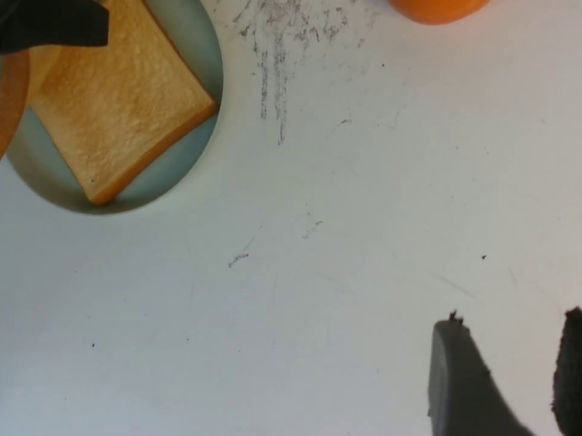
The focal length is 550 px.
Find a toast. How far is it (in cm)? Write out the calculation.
Pixel: (119, 102)
Opposite edges: (53, 139), (176, 52)
Span in the image = √((176 − 53)² + (139 − 52)²) = 151 px
Real span ≈ 11.1 cm
Depth = focal length × real span / span in the image = 550 × 11.1 / 151 = 40.4 cm
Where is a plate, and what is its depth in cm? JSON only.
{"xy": [41, 168], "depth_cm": 41.8}
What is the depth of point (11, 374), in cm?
43.0
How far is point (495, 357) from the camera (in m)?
0.35
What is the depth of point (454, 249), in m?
0.35
